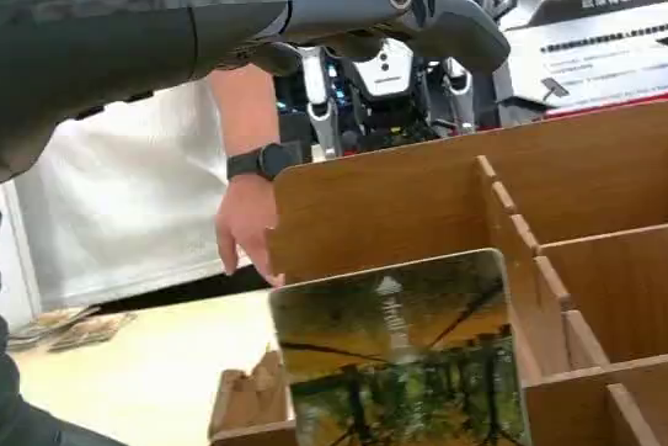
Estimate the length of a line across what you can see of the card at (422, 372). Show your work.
True size ≈ 5.3 cm
Edge pixels: (289, 394), (513, 358)
Apparent size = sqrt((513 - 289)^2 + (394 - 358)^2) = 227 px
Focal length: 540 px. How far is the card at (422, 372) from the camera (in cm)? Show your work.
Distance from the camera = focal length * true size / apparent size = 540 * 5.3 / 227 = 12.6 cm
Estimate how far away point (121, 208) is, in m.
0.653
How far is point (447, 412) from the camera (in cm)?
12.5
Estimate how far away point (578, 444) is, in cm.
12.9
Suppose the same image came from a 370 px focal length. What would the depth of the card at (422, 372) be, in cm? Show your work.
Distance from the camera = focal length * true size / apparent size = 370 * 5.3 / 227 = 8.6 cm
